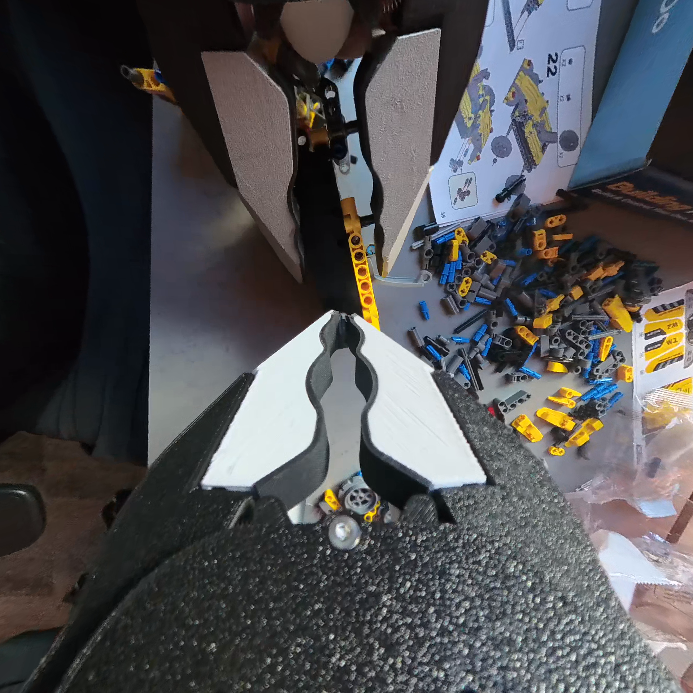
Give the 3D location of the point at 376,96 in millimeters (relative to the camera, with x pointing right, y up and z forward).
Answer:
(10, 85, 99)

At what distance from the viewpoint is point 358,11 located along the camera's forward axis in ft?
0.282

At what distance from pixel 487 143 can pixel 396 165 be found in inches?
5.59

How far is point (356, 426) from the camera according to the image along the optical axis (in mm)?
261

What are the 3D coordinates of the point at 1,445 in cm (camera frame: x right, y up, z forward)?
(-109.1, -31.5, 92.0)

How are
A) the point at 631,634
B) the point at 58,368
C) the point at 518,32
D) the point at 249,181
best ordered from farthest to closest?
the point at 58,368 → the point at 518,32 → the point at 249,181 → the point at 631,634

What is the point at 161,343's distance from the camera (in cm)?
22.1

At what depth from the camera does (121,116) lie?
24.5 centimetres

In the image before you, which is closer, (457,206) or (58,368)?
(457,206)

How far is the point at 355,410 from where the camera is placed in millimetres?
257

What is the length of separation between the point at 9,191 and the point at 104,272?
0.262ft

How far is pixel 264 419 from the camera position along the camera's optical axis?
79 millimetres

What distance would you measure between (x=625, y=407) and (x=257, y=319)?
361 mm

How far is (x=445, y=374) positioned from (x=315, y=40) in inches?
5.03

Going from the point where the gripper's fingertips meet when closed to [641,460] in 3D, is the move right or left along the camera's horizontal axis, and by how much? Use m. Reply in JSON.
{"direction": "right", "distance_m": 0.307}

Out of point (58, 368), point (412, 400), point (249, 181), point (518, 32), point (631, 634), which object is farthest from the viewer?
point (58, 368)

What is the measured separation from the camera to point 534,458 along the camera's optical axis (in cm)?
7.0

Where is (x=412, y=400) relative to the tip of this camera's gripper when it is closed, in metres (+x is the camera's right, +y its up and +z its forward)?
(0.020, -0.030, -0.067)

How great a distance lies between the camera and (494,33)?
7.31 inches

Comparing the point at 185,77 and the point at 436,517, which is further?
the point at 185,77

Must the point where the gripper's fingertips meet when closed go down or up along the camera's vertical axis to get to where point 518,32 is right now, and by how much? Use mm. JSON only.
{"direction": "up", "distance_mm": 188}

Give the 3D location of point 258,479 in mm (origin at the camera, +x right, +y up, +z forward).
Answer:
(-19, -29, 64)

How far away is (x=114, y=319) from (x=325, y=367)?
29.4 centimetres

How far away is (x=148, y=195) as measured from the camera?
0.275m

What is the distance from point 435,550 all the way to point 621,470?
38.5cm

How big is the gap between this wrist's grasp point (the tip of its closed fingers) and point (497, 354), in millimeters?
160

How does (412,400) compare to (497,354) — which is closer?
(412,400)
